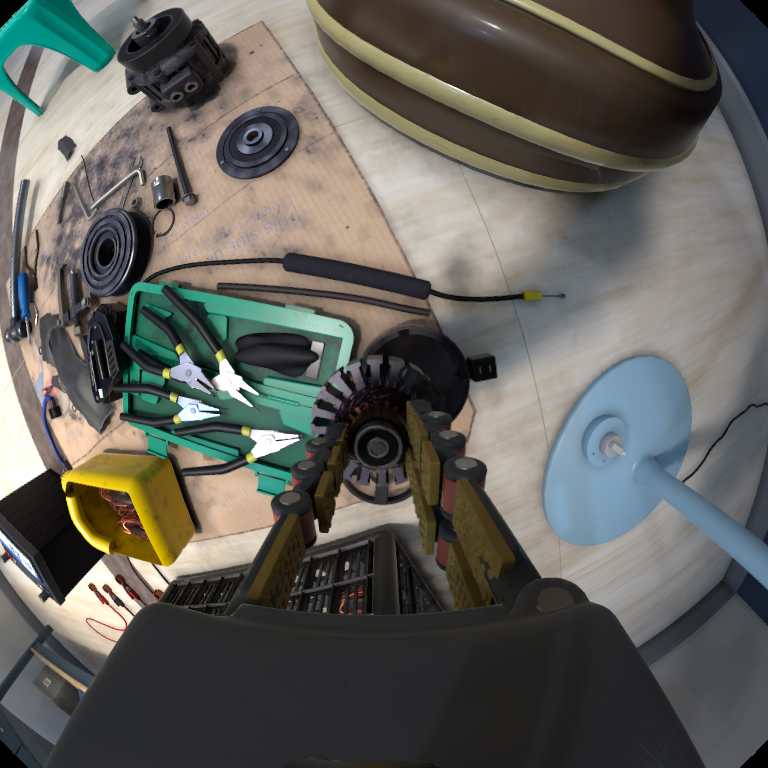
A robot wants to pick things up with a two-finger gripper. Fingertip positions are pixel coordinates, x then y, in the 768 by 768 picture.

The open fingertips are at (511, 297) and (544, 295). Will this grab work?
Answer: No

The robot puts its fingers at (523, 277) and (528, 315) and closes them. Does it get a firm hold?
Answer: Yes

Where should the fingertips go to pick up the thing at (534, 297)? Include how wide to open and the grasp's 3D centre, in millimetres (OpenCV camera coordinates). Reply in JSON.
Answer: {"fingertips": [[524, 281], [524, 310]], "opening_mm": 33, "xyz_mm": [159, -100, 324]}

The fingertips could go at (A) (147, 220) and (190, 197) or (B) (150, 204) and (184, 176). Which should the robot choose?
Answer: B

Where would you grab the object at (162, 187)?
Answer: [[148, 202], [191, 184]]

